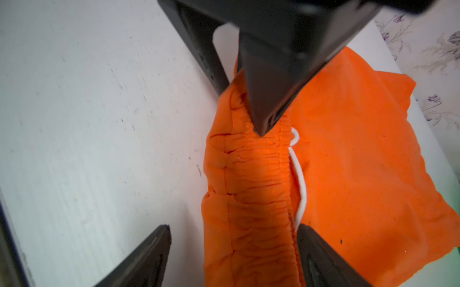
Relative to the end effector, the gathered waistband at [259, 186] falls on the right.
Measured from the camera, the gathered waistband at [259, 186] is 4 inches away.
